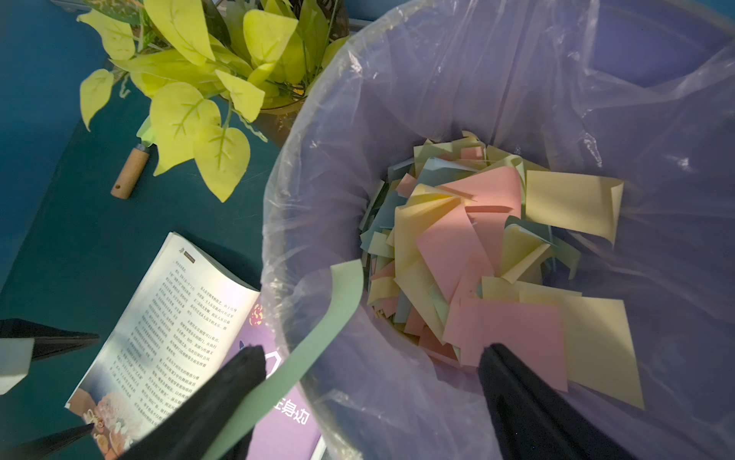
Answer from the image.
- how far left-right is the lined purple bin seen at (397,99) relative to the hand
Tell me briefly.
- About 0.018 m right, I think.
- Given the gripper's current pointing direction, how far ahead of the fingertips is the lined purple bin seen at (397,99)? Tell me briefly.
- 0.124 m forward.
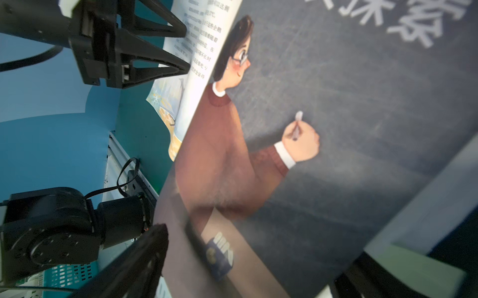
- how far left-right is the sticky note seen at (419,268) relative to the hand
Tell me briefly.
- About 0.092 m right, I think.
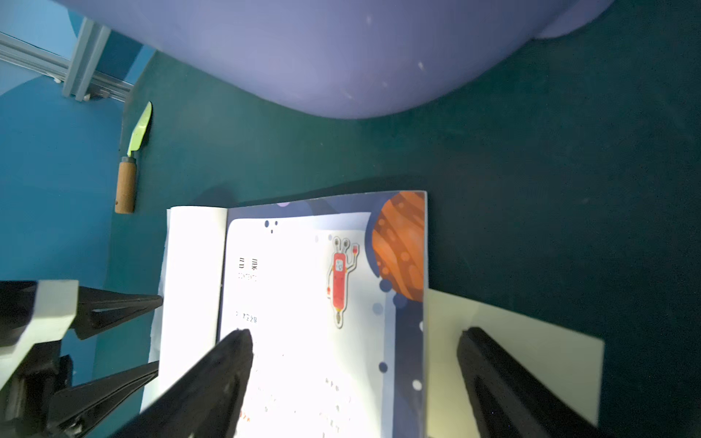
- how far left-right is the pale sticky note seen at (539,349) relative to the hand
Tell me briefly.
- About 0.068 m right, I think.
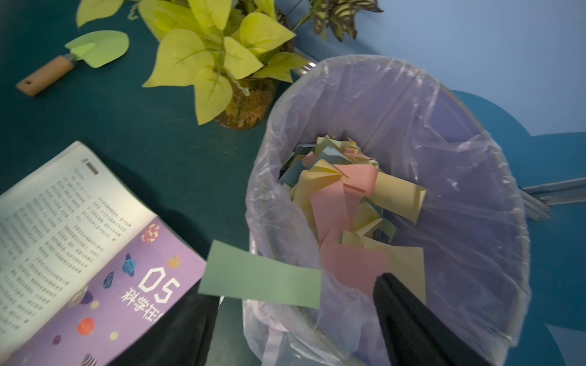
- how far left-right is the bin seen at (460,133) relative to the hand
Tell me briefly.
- About 0.181 m right, I think.
